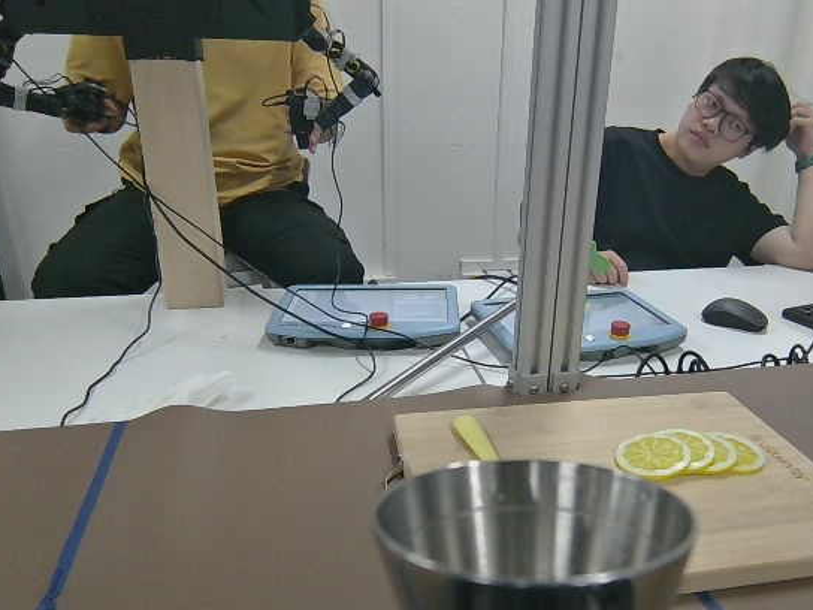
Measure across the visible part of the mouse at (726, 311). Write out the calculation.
Real size ≈ 10.3 cm
Endpoints: (704, 307), (767, 319)
Size in pixels = √((767 − 704)² + (319 − 307)²) = 64 px
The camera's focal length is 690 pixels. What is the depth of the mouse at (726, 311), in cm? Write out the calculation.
Depth = focal length × real size / size in pixels = 690 × 10.3 / 64 = 111.0 cm
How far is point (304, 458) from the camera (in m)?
0.578
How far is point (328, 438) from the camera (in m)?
0.607
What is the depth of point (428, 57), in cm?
233.3
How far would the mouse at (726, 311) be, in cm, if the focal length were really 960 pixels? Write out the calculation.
Depth = focal length × real size / size in pixels = 960 × 10.3 / 64 = 154.5 cm
